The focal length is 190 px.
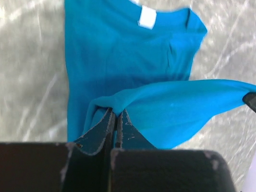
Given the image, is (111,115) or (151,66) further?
(151,66)

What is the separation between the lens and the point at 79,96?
0.787 ft

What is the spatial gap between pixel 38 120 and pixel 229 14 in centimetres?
39.6

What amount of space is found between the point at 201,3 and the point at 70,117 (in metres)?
0.29

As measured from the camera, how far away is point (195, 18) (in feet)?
1.02

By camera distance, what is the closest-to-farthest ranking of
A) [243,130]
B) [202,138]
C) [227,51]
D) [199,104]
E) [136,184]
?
1. [136,184]
2. [199,104]
3. [227,51]
4. [202,138]
5. [243,130]

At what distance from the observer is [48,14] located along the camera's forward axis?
0.20 meters

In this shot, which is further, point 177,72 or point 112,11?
point 177,72

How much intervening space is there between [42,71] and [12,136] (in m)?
0.08

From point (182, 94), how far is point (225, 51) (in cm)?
25.7

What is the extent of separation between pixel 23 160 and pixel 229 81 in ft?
0.83

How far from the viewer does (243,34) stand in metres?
0.42

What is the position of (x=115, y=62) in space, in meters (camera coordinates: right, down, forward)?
(-0.018, -0.046, 0.255)

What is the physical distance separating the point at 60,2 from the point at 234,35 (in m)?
0.36

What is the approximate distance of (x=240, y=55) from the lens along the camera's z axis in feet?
1.44

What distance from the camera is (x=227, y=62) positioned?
16.33 inches

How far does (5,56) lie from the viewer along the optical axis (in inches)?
7.47

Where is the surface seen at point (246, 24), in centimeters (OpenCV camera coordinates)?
(26.8, -16.1, 41.6)

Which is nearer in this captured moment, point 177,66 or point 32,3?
point 32,3

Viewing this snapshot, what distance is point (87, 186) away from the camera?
0.173 feet

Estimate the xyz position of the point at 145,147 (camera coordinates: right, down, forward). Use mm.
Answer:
(7, 21, 77)

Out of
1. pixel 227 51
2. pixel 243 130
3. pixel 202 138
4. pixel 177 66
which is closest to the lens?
pixel 177 66

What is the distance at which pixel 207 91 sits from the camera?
22.8cm
